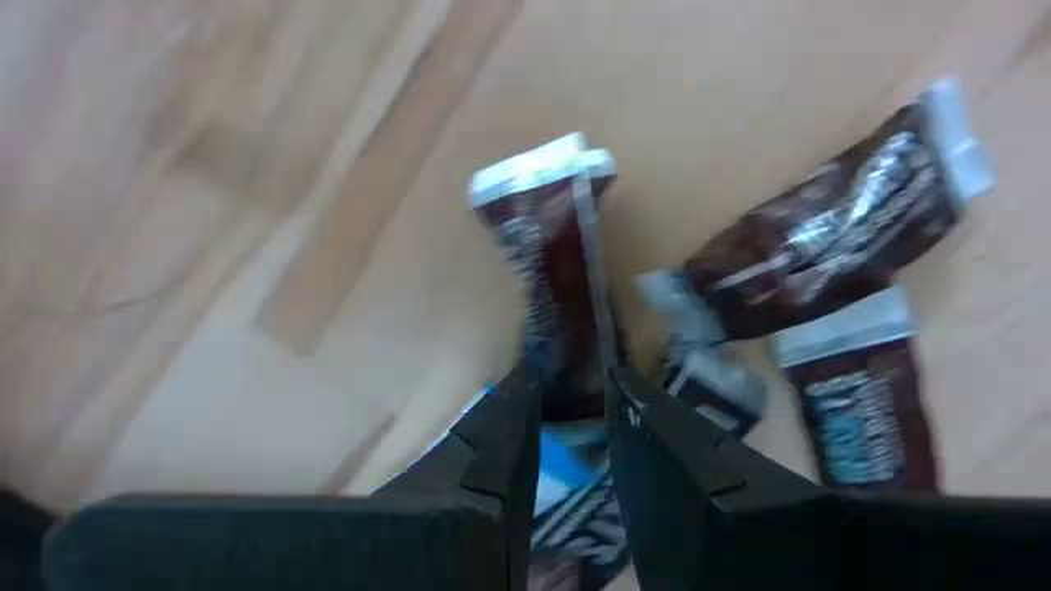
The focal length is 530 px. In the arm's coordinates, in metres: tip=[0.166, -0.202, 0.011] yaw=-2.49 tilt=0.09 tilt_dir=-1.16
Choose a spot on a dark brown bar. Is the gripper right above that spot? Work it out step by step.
Dark brown bar: pixel (550, 296)
Spot straight below the gripper: (576, 387)
Error right in the picture ~ -0.006 m
Error up in the picture ~ 0.020 m
Picture right, in the arm's axes = (cos(yaw), sin(yaw)) = (cos(-2.49), sin(-2.49)) = (-0.795, -0.606)
Picture up, in the arm's axes = (-sin(yaw), cos(yaw)) = (0.606, -0.795)
Move = error right * picture right + error up * picture up = -0.006 * (-0.795, -0.606) + 0.020 * (0.606, -0.795) = (0.017, -0.012) m
Target = tip + move = (0.166, -0.202) + (0.017, -0.012) = (0.183, -0.214) m
Length of the move = sqrt(0.017**2 + (-0.012)**2) = 0.021 m
Lined up (within 0.02 m)? 0.021 >= 0.02, so no
